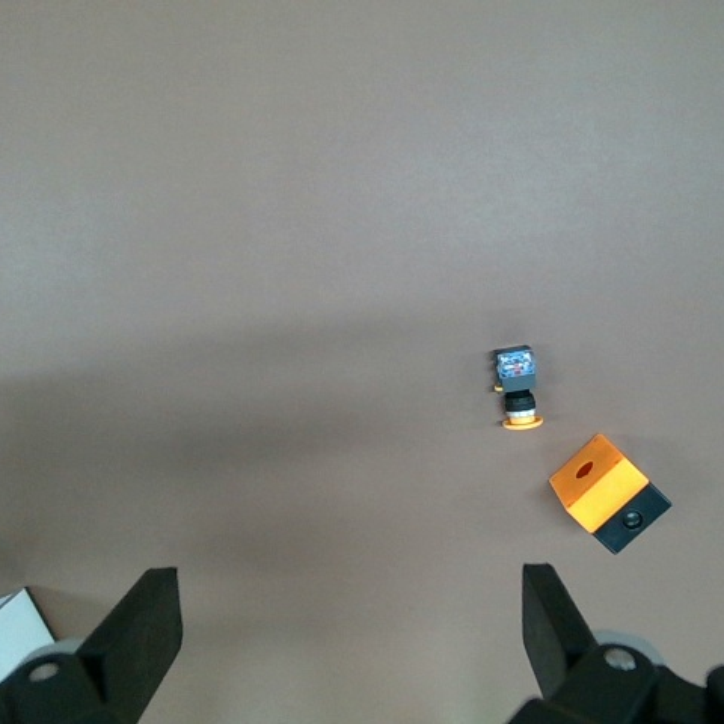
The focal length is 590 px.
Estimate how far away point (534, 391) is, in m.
0.577
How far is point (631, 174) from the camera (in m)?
0.533
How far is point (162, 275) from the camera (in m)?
0.572
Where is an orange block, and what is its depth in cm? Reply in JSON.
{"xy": [599, 481], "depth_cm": 51.6}
